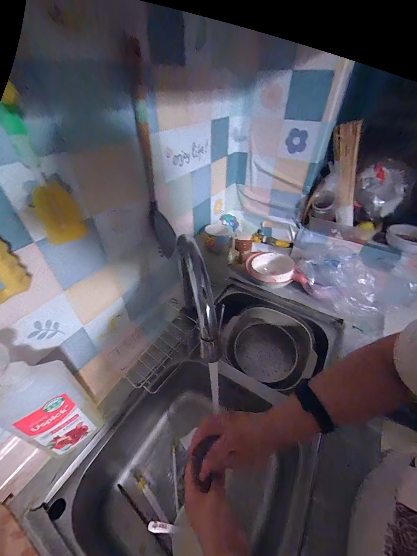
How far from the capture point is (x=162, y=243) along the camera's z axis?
1.929 ft

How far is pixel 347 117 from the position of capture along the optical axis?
0.688 meters

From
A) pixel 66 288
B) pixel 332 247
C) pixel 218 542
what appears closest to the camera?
pixel 218 542

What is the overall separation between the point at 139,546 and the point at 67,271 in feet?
1.925

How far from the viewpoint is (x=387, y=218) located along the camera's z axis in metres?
0.721

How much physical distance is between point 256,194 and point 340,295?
17.27 inches

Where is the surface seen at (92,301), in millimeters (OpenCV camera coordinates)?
(-240, 49, 470)

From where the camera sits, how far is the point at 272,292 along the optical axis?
0.812 meters

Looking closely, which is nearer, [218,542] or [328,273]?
[218,542]

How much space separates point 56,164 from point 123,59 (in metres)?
0.206

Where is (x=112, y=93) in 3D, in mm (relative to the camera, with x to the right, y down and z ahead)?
(-159, -305, 377)

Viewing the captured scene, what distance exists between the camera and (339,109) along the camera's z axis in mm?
589

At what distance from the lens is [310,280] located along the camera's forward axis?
718 millimetres

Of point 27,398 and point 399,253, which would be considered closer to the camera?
point 27,398

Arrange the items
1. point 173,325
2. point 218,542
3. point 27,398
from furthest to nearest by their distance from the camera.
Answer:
point 173,325, point 27,398, point 218,542

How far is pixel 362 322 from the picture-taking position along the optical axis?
697 mm

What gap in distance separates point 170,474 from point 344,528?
37.6 cm

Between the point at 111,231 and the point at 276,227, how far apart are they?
60.3cm

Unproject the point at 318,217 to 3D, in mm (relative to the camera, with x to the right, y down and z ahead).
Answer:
(353, -194, 731)

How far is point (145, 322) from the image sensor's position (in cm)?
63.5

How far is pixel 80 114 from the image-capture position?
1.114 ft

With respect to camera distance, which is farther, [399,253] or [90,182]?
[399,253]

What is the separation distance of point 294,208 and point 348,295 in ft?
1.106
